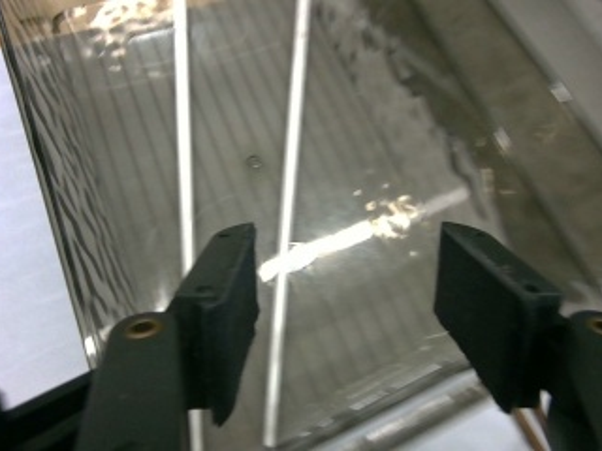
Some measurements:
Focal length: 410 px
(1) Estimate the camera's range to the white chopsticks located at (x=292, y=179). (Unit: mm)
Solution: 213 millimeters
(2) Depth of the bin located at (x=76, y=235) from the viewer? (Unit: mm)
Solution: 132 millimeters
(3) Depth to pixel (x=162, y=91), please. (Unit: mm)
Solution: 223 millimeters
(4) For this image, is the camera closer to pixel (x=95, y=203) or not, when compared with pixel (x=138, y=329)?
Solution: no
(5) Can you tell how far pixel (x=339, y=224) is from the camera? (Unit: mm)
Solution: 209 millimeters
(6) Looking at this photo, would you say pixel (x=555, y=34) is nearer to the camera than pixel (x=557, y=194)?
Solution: no
